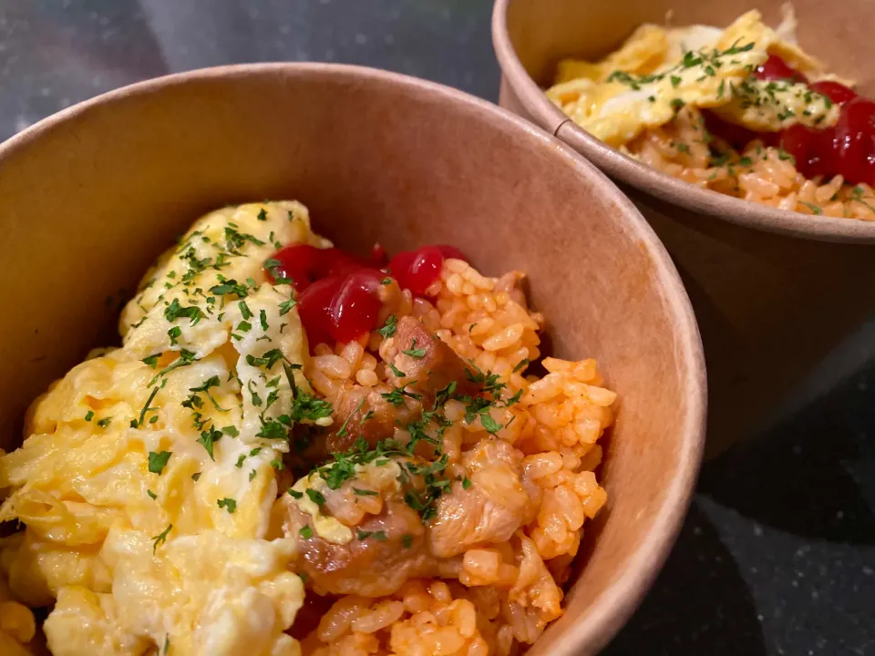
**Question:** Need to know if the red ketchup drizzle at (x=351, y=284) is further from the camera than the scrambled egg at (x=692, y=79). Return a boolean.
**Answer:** false

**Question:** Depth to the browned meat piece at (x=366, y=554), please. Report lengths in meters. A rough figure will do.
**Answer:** Roughly 0.19 metres.

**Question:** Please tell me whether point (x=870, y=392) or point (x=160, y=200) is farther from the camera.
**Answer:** Point (x=870, y=392) is the farther one.

